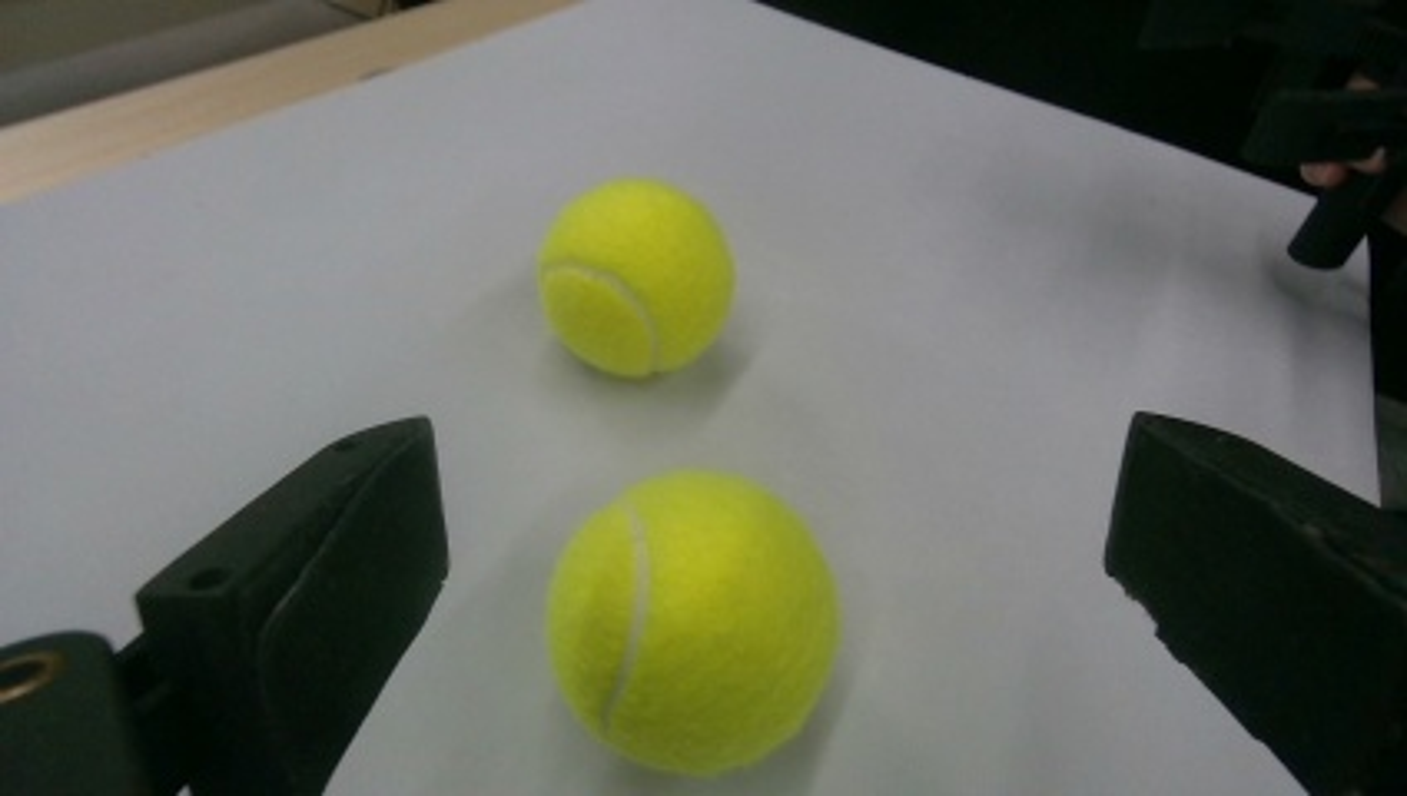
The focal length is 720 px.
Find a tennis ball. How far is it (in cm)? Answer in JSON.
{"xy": [691, 595], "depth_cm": 14.1}
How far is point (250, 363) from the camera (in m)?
0.244
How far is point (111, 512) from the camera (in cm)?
20.2
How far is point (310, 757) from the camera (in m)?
0.065
